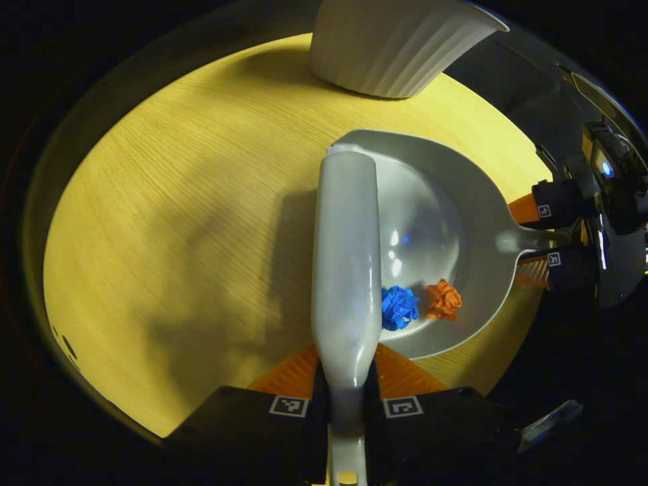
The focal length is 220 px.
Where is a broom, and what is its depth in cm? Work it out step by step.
Pixel: (347, 256)
Edge pixels: (312, 318), (381, 318)
Apparent size = 381 - 312 = 69 px
Real size ~ 3.6 cm
Depth = focal length * real size / apparent size = 220 * 3.6 / 69 = 11.5 cm
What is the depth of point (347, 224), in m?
0.117
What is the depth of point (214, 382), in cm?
14.0
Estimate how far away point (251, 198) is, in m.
0.174
